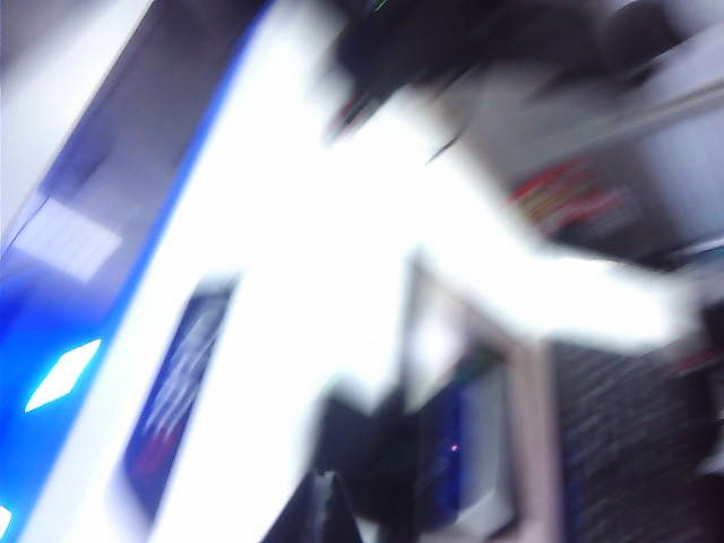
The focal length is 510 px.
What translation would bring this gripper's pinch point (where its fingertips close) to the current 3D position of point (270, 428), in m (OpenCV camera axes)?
(-0.051, 0.056, 0.215)

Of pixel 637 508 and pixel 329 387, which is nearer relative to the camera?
pixel 329 387

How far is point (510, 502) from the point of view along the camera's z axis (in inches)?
18.09

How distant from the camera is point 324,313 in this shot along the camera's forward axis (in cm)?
37.6

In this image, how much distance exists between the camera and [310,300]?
14.55 inches

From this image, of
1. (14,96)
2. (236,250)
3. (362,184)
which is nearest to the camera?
(14,96)

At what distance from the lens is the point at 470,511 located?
1.379ft

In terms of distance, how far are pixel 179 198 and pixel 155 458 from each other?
0.149 metres

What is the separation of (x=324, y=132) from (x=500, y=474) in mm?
340

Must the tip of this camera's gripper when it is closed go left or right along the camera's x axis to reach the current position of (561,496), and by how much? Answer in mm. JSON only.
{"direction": "right", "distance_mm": 191}

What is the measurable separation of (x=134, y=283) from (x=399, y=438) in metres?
0.229

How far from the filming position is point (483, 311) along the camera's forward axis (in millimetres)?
591

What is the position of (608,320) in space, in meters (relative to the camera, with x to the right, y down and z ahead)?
(0.316, 0.064, 0.690)

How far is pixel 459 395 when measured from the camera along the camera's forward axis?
471 mm

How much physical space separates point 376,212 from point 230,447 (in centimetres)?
26.1

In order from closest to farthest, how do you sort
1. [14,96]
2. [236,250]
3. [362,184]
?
[14,96] < [236,250] < [362,184]

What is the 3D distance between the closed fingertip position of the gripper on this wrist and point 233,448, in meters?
0.212

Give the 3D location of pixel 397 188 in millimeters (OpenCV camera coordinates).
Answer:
(27, -87, 524)

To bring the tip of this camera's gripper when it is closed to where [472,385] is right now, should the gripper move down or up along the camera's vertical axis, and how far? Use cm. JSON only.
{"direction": "down", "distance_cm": 7.0}

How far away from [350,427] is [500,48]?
280 mm

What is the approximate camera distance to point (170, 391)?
0.267 m

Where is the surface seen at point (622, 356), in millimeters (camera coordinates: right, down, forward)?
(316, 106, 649)

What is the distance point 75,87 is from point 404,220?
0.311m

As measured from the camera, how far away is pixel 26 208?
0.240 metres

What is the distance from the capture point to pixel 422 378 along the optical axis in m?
0.447

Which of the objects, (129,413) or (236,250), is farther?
(236,250)

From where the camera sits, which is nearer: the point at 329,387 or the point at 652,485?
the point at 329,387
